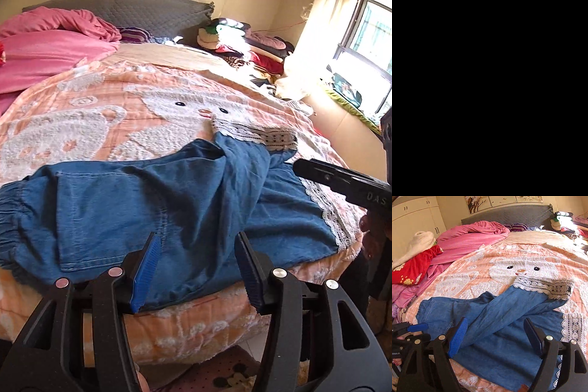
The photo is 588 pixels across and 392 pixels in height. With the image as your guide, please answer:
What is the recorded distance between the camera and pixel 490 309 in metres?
0.208

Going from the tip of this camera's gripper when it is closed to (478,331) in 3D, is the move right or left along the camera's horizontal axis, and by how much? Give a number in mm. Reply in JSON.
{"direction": "left", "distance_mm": 35}

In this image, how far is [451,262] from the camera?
0.648 meters

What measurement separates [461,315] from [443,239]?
2.515 ft

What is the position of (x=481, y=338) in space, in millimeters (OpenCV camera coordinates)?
(-18, 95, 182)

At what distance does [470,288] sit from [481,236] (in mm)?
645

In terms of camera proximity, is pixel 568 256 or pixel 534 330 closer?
pixel 534 330

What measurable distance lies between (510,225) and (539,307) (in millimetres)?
1831

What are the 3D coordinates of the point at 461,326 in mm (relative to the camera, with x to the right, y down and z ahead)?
(-33, 37, 97)

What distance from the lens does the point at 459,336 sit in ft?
0.289

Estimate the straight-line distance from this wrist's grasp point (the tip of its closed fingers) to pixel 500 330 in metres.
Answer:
0.069

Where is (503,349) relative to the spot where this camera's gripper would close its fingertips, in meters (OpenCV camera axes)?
(0.016, 0.069, 0.027)

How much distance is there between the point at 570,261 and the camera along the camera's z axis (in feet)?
0.945

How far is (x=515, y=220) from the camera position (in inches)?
55.58

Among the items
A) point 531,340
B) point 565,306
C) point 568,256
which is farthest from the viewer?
point 568,256

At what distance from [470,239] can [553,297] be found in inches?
29.76

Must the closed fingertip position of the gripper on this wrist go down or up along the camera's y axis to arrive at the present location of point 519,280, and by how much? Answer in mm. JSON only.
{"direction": "up", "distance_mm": 84}

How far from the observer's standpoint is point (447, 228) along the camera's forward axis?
6.744ft

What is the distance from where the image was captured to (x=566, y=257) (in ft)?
1.151

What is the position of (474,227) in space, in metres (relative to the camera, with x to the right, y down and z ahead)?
(-0.160, -0.626, 0.693)

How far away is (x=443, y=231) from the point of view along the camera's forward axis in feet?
6.769

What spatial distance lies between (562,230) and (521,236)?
2.767 ft

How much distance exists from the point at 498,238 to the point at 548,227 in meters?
1.354

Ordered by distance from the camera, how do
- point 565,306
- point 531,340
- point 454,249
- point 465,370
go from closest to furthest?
point 531,340
point 465,370
point 565,306
point 454,249

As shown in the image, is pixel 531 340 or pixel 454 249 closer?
pixel 531 340

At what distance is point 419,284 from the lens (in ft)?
1.696

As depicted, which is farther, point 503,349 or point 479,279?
point 479,279
